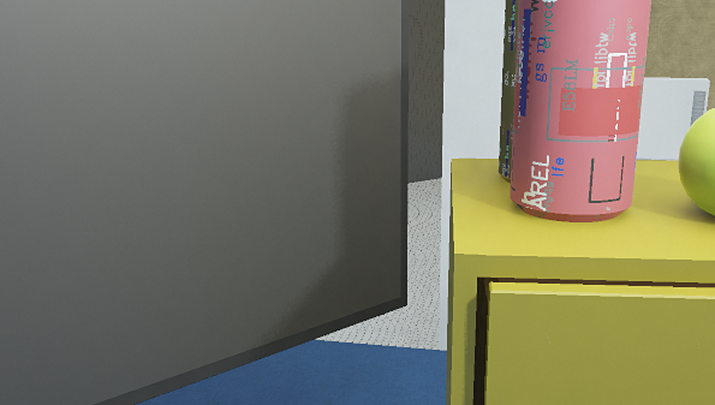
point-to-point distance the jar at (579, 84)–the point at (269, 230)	0.274 m
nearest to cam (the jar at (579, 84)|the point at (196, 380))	the jar at (579, 84)
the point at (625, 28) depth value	0.354 m
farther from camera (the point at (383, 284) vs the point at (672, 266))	the point at (383, 284)
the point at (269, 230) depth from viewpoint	0.552 m
